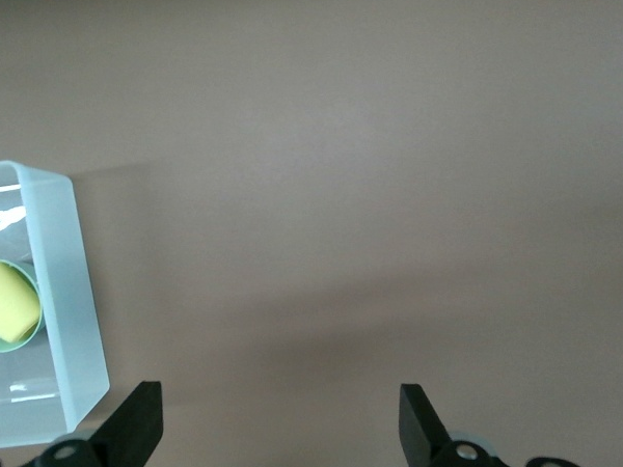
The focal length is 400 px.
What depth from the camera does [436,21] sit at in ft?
1.663

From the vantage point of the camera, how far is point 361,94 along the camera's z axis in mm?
519

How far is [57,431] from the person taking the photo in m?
0.482

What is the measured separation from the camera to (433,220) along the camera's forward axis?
535 mm

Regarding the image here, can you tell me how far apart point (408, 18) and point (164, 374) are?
58.2 cm

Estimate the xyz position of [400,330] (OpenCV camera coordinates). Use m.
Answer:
(0.122, 0.134, 0.552)

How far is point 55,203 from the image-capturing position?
489 mm

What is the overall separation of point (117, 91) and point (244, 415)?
47.6 centimetres

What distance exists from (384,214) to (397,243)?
0.043 metres

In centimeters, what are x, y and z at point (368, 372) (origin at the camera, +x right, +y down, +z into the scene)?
(7.9, 19.3, 55.9)

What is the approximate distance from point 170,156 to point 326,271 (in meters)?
0.257

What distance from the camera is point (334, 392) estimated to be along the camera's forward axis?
22.12 inches

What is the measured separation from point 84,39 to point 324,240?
40.6cm

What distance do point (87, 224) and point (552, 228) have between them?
62.6 cm

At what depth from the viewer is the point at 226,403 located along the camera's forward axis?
568 millimetres

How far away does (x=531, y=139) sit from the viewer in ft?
1.704

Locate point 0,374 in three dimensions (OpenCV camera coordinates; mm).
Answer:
(-444, 201, 564)

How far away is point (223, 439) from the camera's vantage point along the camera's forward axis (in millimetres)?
572
